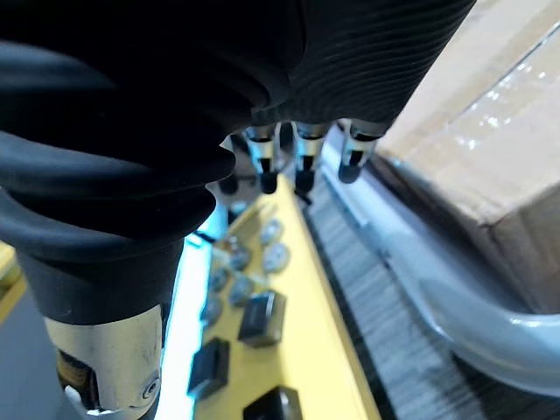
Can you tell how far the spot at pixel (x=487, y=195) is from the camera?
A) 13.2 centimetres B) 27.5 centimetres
A
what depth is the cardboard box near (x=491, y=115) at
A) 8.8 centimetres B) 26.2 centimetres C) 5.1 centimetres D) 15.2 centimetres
D
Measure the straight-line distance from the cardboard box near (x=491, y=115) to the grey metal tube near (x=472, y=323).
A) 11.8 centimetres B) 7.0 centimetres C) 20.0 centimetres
A
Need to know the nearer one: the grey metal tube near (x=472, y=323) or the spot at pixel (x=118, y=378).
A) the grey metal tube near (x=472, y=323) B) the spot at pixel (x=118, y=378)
B
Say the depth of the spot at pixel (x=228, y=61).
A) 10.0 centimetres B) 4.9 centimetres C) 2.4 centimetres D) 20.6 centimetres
B
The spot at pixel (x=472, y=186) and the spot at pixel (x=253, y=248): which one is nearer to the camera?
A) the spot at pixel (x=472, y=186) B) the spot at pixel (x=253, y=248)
A
